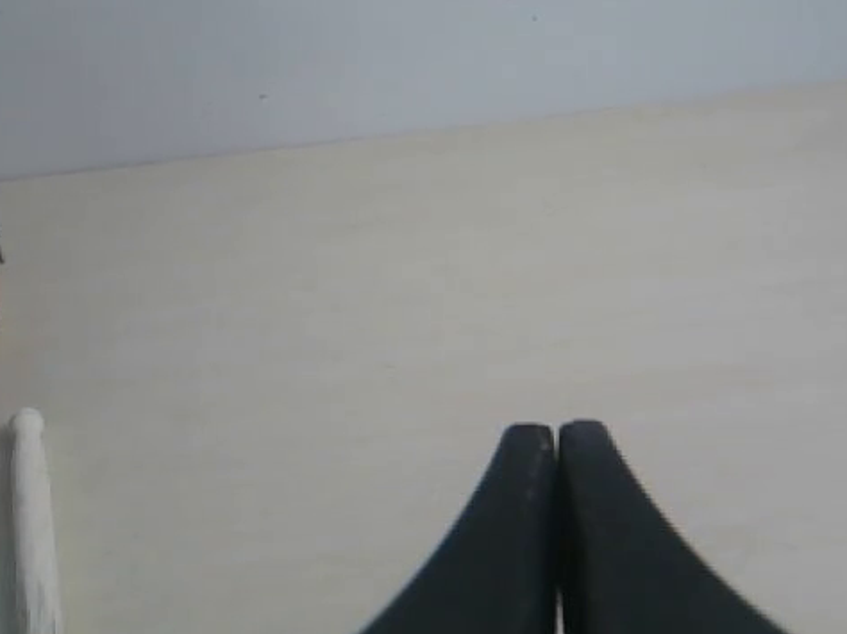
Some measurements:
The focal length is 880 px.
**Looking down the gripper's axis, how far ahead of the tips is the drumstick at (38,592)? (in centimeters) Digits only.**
17.0

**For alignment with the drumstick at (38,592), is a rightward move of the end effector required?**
no

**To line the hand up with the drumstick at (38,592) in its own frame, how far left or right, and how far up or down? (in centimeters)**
left: 19.0, down: 16.7

